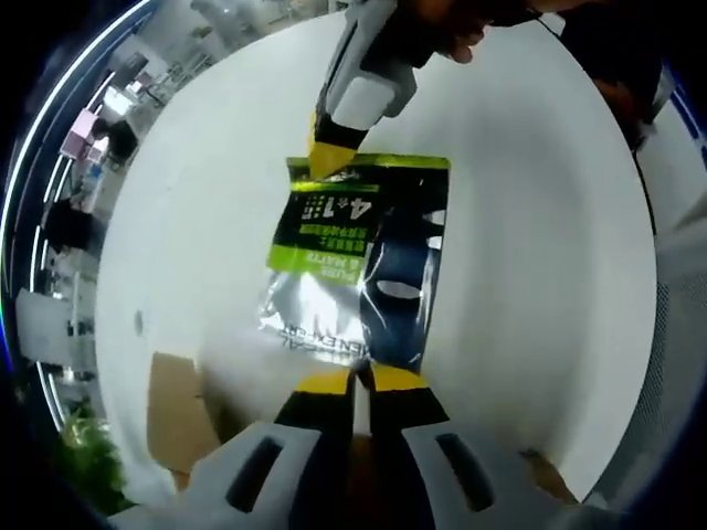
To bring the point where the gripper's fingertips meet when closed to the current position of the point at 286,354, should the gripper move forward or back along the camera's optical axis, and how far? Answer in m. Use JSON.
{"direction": "forward", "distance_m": 0.024}

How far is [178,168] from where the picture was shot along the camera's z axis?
0.865 ft

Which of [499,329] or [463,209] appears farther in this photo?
[463,209]

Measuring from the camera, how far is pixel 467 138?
14.6 cm

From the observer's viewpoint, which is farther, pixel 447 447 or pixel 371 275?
pixel 371 275

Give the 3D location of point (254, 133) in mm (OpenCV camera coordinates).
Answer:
(-122, -148, 215)

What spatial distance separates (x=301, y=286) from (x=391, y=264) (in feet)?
0.207

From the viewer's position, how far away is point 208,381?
0.165 metres

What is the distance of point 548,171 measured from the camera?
0.404 ft

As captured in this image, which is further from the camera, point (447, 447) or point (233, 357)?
point (233, 357)

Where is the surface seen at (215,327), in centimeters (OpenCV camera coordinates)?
(-13.0, 5.7, 17.2)

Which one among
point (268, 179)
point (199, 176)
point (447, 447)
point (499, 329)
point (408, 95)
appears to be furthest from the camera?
point (199, 176)

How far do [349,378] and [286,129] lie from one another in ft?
0.734

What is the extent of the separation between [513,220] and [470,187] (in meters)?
0.036

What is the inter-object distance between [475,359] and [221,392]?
20.6 centimetres

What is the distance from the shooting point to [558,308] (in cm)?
10.7

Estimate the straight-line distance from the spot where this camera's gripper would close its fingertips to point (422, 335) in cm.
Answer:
3.9

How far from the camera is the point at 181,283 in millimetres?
199

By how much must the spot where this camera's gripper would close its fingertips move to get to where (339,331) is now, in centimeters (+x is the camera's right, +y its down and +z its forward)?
(-1.2, -0.8, 1.7)

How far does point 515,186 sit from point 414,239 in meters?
0.084

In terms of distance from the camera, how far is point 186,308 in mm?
190

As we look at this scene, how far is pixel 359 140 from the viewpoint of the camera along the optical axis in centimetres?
11.7

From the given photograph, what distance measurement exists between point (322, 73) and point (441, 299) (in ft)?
0.928

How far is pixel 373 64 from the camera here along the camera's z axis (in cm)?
6.9

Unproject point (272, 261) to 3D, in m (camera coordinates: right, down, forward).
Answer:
(-0.067, -0.002, 0.166)

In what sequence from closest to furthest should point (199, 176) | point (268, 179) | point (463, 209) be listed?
point (463, 209), point (268, 179), point (199, 176)

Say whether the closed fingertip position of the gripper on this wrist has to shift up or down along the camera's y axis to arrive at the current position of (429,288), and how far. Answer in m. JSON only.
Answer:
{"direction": "up", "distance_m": 0.036}
